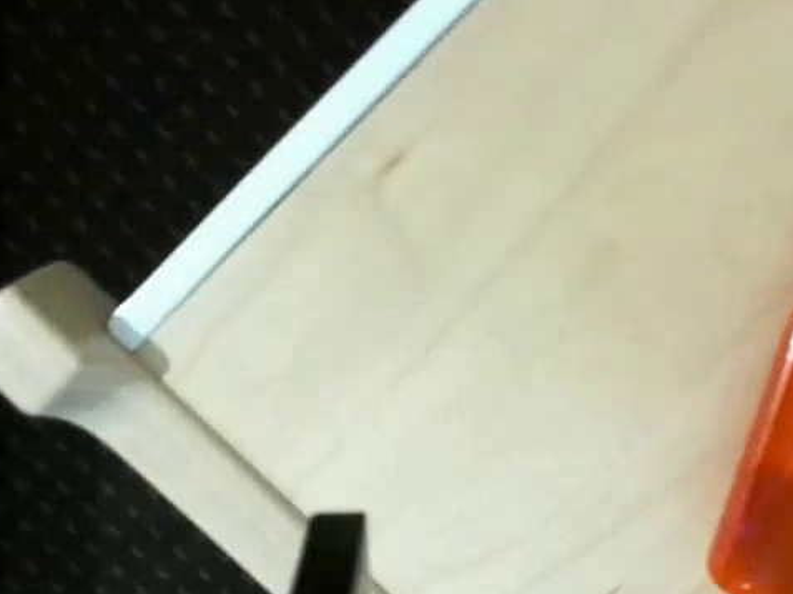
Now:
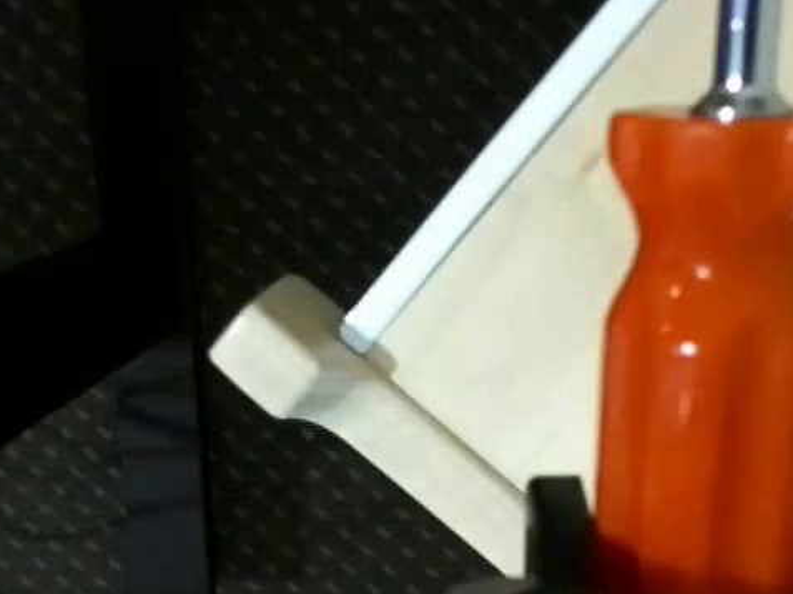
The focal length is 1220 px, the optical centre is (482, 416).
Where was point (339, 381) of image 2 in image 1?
[104, 379]
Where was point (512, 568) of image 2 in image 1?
out of view
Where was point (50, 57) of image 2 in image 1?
out of view
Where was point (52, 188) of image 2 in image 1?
out of view
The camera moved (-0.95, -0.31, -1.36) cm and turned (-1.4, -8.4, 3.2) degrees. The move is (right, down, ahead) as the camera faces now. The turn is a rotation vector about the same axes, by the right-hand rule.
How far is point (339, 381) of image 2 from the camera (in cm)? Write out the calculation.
In image 1: (104, 379)
Lens distortion: small
Corrected for the turn = (104, 379) rotated by (1.4, 8.4, -3.2) degrees = (290, 366)
Disparity in x = 290 − 339 = -49 px
Pixels from centre = 290 − 482 = -192 px
Depth = (focal length × move right − pixels from centre × move ahead) / disparity = (1220 × (-0.95) − (-192) × (-1.36)) / (-49) = (-1159 − 261.12) / (-49) = -1420.12 / (-49) = 29.0 cm
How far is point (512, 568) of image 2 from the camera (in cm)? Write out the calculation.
In image 1: out of view, so can't triangulate
Estimated depth ≈ 30.7 cm
